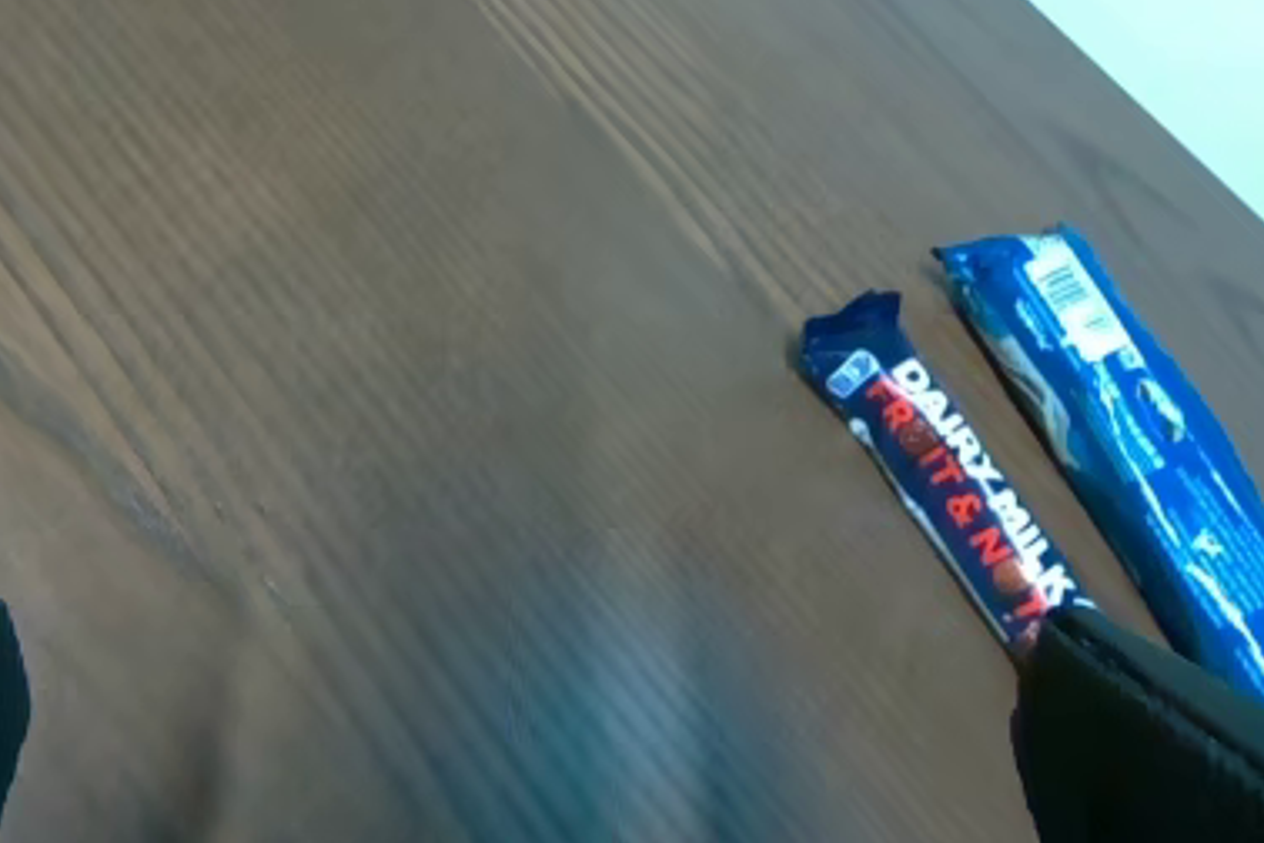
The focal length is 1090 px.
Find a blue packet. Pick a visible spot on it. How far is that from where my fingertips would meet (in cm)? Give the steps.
Where the fingertips would meet: pixel (501, 661), depth ≈ 9.5 cm
Blue packet: pixel (1125, 423), depth ≈ 33.0 cm
Forward = object depth - fingertip depth = 33.0 - 9.5 = 23.5 cm
Right of the fingertips ≈ 18.8 cm
Down from the fingertips ≈ 1.1 cm
Distance = sqrt(forward^2 + right^2 + down^2) = sqrt(23.5^2 + 18.8^2 + 1.1^2) = 30.1 cm
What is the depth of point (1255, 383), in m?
0.448
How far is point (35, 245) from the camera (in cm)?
23.9
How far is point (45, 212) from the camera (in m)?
0.244
